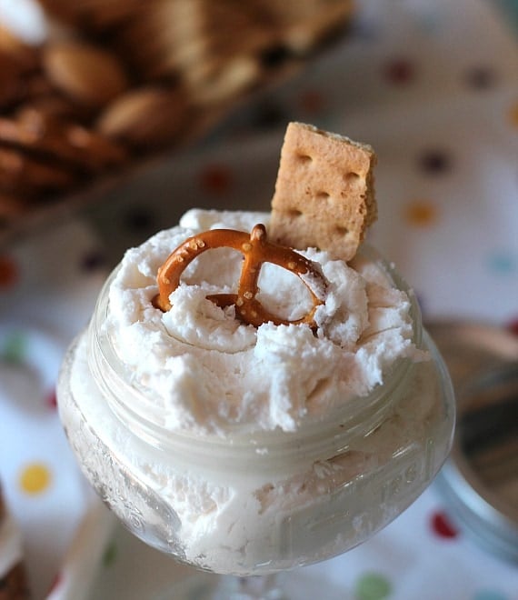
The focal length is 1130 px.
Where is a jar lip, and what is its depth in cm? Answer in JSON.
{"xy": [249, 437], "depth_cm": 24.8}
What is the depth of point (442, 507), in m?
0.371
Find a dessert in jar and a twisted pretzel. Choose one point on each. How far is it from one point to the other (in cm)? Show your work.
Dessert in jar: at (262, 378), depth ≈ 25.2 cm
Twisted pretzel: at (249, 273), depth ≈ 26.1 cm
Offset in the image plane ≈ 2.4 cm
Depth offset = 26.1 - 25.2 = 0.9 cm
Distance = √(offset in the image plane² + depth offset²) = √(2.4² + 0.9²) = 2.6 cm
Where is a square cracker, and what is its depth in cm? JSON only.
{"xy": [323, 192], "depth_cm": 27.3}
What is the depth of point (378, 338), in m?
0.263
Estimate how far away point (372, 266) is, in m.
0.281
